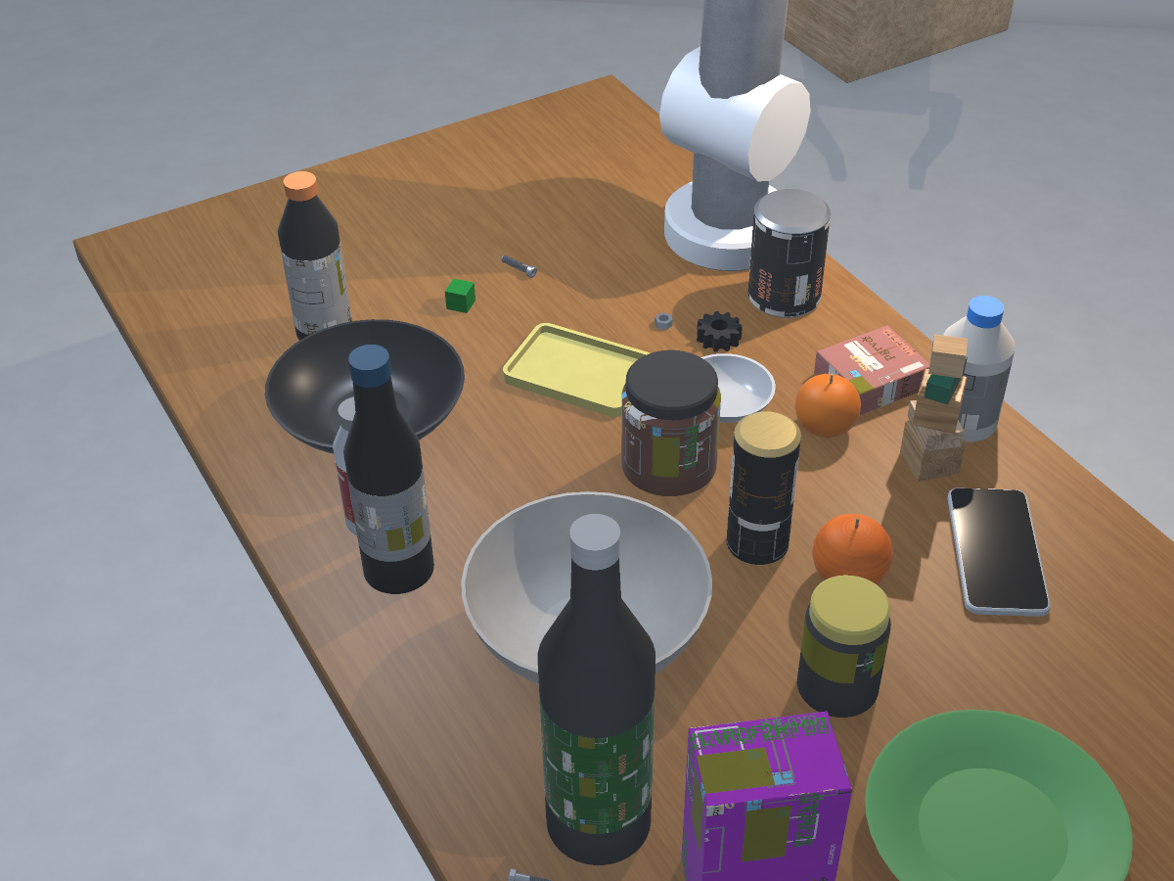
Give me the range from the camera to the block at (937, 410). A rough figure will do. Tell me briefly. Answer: 1.3 m, roughly.
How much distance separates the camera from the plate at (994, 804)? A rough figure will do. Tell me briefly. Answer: It's 1.1 m away.
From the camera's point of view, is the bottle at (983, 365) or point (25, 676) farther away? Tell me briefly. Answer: Point (25, 676), by depth.
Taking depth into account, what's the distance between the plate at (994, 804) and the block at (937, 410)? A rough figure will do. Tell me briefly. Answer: My estimate is 0.4 m.
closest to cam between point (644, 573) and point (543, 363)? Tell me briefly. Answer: Pretty sure it's point (644, 573).
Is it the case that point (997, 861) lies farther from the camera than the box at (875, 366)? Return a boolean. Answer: False
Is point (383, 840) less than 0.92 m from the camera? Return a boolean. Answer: False
